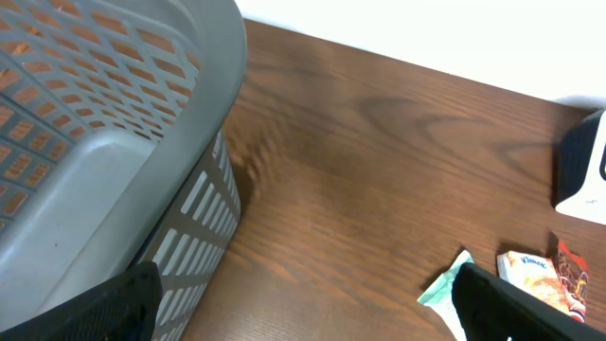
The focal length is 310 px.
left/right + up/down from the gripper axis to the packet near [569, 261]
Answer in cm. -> Move the gripper 30.2 centimeters right and 17.4 centimeters down.
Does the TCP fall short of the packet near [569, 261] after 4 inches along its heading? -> yes
